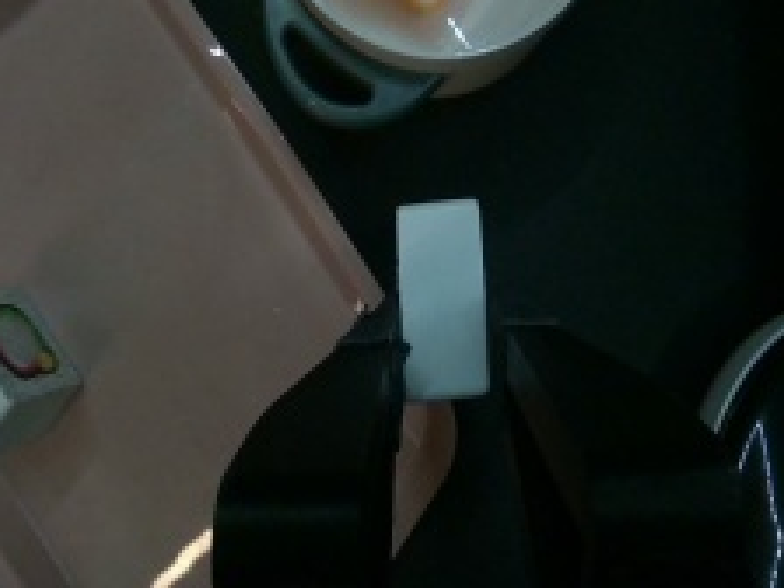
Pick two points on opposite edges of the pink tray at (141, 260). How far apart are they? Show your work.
Actual size ≈ 13.5 cm
Opposite edges: (26, 288), (376, 288)
Apparent size = 376 - 26 = 350 px
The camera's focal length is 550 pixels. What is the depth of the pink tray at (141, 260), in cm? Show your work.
Depth = focal length · actual size / apparent size = 550 · 13.5 / 350 = 21.2 cm
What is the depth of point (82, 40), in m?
0.212
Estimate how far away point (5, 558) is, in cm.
19.4
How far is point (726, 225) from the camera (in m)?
0.210
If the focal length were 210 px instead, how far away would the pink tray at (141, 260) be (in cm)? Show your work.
Depth = focal length · actual size / apparent size = 210 · 13.5 / 350 = 8.1 cm
